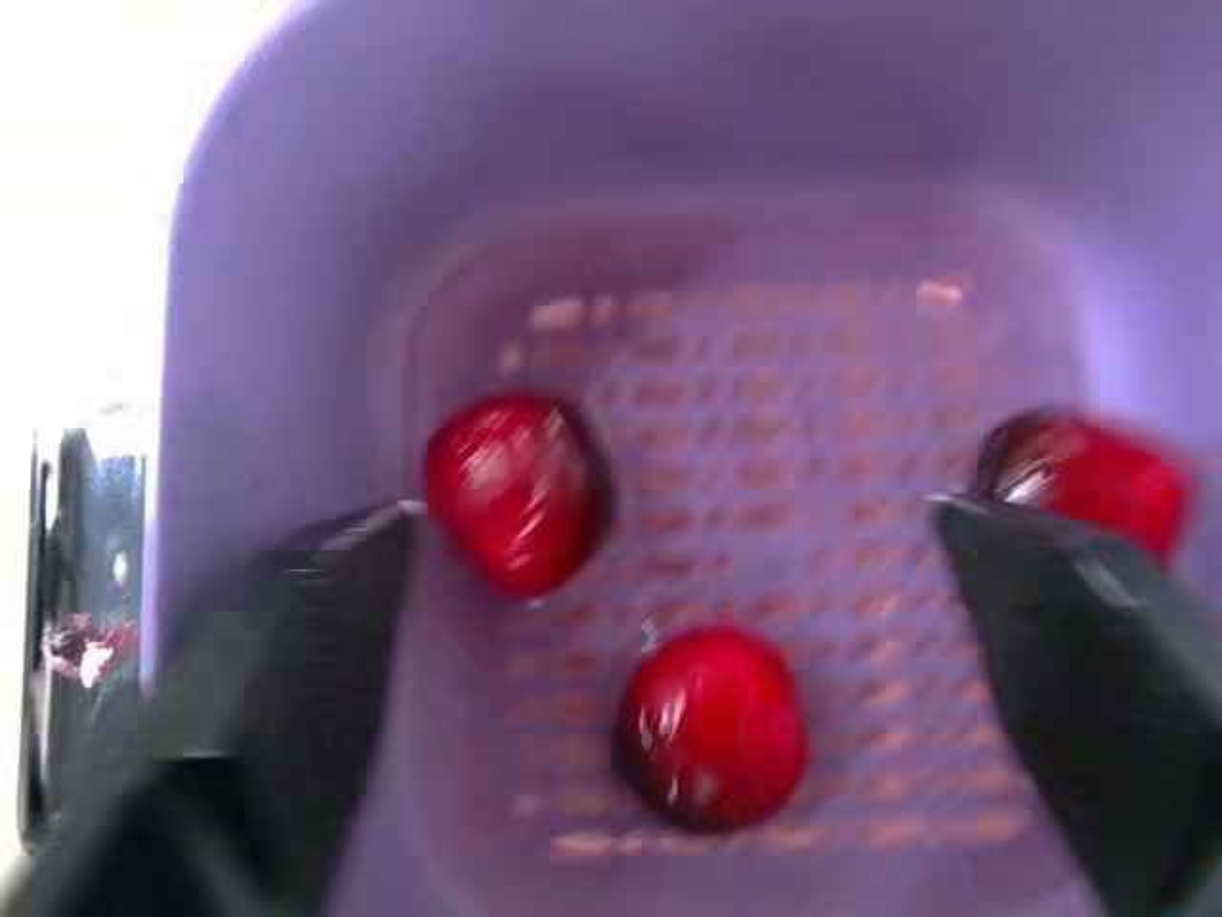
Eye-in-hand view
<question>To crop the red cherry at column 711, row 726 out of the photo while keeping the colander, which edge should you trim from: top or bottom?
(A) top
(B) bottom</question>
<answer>B</answer>
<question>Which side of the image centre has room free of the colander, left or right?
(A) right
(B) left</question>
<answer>B</answer>
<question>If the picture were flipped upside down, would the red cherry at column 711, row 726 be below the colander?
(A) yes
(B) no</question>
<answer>B</answer>
